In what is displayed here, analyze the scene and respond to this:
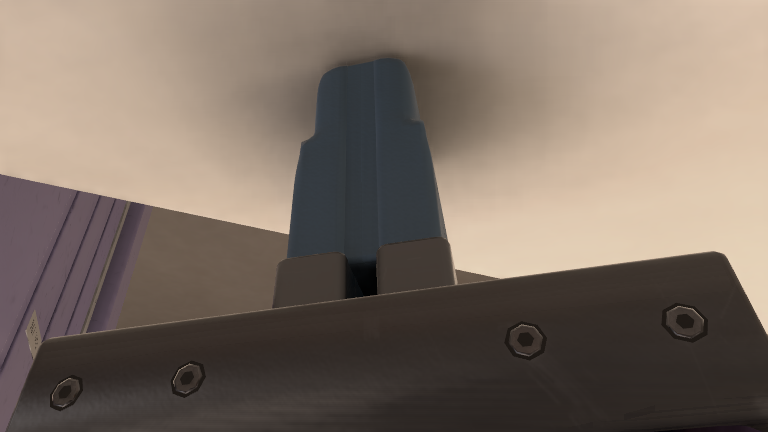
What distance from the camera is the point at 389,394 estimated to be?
6.1 centimetres

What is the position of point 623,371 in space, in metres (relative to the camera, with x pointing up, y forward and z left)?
(-0.017, 0.058, -0.026)

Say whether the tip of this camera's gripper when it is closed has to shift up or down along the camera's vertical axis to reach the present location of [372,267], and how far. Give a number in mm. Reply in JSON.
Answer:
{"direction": "down", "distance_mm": 31}

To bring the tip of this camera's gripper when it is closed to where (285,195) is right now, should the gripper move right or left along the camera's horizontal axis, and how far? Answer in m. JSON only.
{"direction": "left", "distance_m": 0.027}

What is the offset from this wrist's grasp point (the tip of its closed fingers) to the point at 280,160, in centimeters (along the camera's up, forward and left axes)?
(-0.8, 1.0, 2.6)

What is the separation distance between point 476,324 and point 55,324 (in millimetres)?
541

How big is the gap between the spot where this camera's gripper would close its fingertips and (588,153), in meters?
0.058

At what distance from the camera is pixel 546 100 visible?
12.6 centimetres

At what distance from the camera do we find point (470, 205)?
15.7 cm

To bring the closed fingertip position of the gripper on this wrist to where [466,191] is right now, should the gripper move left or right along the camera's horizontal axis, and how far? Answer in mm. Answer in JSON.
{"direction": "right", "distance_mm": 25}

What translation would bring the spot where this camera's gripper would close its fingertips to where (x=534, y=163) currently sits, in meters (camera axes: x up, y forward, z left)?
(-0.008, 0.014, -0.043)

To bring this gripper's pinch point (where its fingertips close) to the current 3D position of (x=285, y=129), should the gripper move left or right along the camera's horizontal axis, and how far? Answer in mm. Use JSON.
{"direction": "left", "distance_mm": 23}

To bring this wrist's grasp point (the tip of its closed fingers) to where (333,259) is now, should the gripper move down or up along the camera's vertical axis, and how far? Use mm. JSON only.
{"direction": "down", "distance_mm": 29}

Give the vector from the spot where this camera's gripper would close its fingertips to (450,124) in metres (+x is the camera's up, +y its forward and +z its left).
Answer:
(0.000, 0.002, -0.018)

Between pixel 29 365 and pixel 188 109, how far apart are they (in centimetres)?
42.1

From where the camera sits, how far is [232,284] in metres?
1.608

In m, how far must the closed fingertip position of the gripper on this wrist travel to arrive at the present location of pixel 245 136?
0.034

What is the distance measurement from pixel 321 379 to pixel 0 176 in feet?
0.722

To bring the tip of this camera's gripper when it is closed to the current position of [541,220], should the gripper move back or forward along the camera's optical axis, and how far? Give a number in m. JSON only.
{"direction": "forward", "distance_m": 0.035}

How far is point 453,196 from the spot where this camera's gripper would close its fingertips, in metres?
0.037
